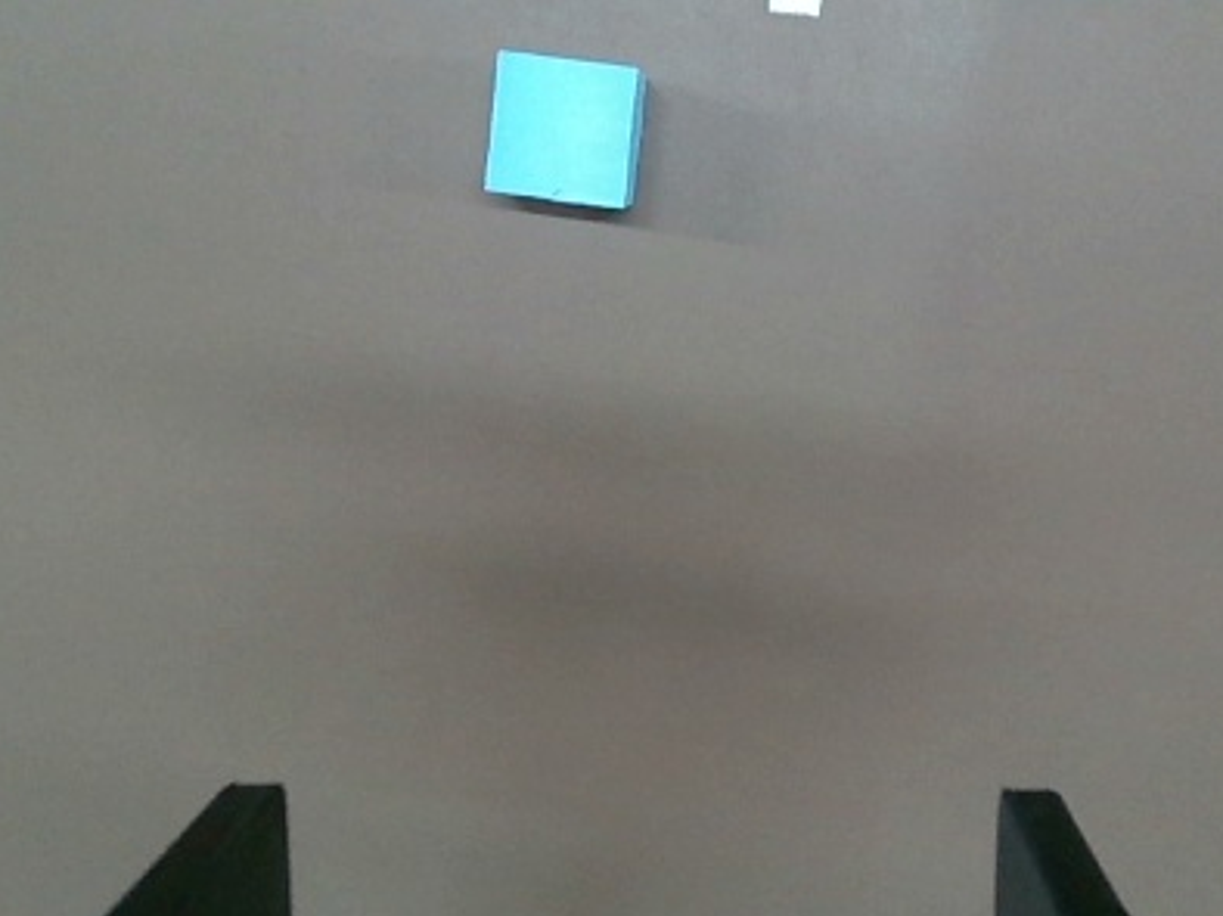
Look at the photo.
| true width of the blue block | 6.5 cm |
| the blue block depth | 53.1 cm |
